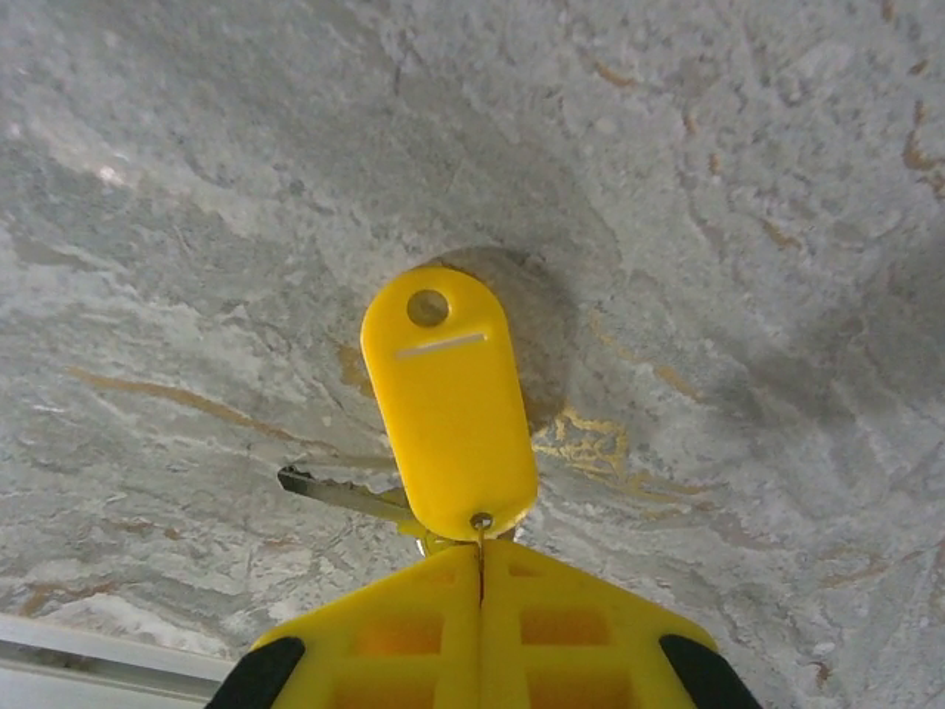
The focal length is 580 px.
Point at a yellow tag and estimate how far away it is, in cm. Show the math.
Position in the image: (446, 401)
Opposite edges: (383, 416), (521, 388)
Size in pixels = √((521 − 383)² + (416 − 388)²) = 141 px
Real size ≈ 2.2 cm
Distance from the camera = focal length × real size ÷ size in pixels = 580 × 2.2 ÷ 141 = 9.0 cm
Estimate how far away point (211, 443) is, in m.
0.097
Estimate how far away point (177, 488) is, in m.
0.101
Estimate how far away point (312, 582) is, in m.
0.115
